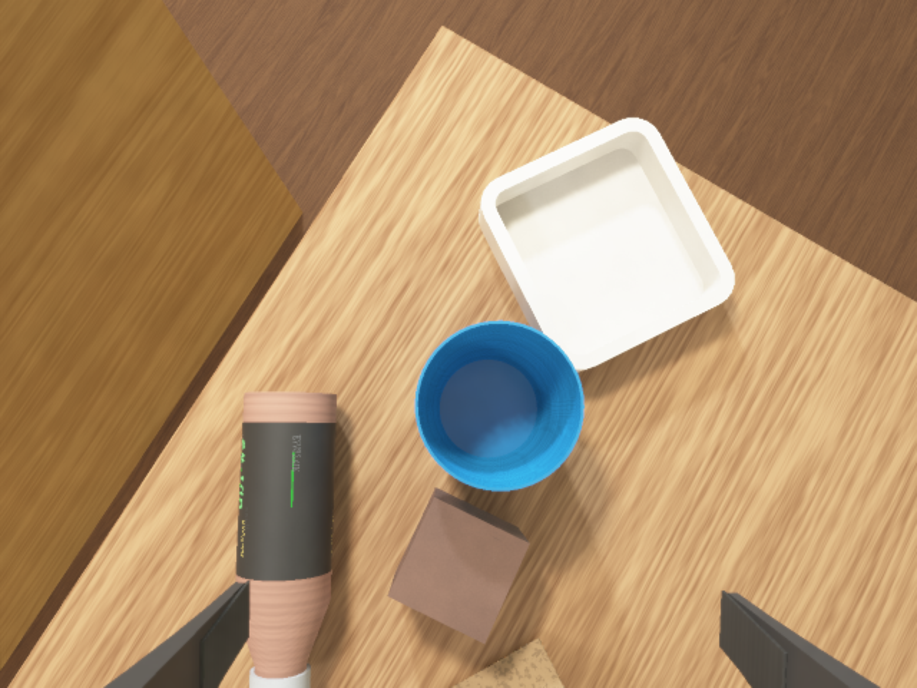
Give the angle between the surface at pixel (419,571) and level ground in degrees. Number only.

0

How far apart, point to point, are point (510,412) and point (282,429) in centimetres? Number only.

12.6

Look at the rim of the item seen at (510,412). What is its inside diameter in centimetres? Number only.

7.4

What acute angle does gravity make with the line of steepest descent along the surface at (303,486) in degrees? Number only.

59

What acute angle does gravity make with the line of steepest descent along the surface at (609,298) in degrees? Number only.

90

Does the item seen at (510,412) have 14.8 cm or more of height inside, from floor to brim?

No

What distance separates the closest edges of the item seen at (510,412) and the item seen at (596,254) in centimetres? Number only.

1.1

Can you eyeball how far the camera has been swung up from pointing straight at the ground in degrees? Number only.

7

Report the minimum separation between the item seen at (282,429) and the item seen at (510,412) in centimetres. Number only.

4.9

